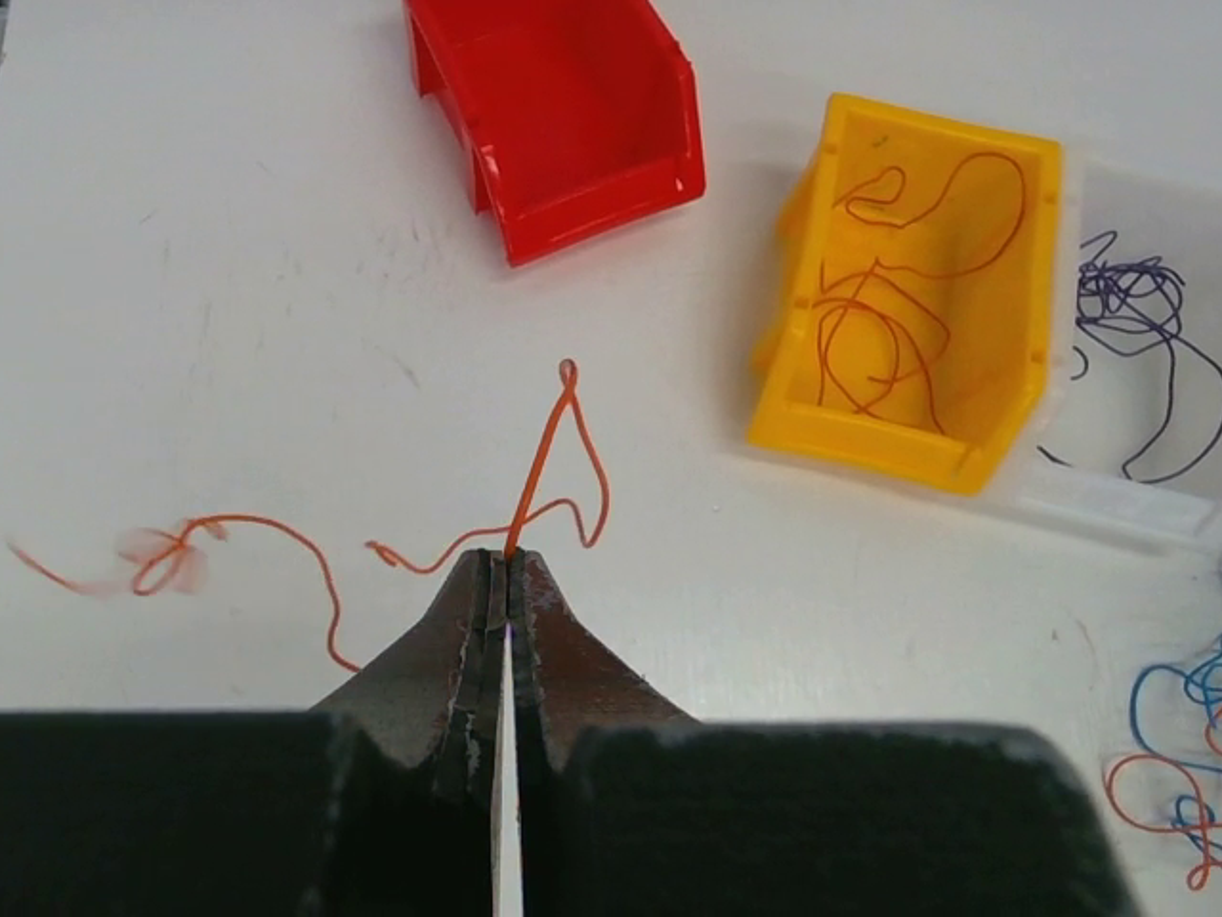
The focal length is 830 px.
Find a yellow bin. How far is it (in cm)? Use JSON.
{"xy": [904, 342], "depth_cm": 46.6}
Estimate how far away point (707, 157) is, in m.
0.50
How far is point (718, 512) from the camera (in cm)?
44.1
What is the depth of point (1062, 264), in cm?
39.5
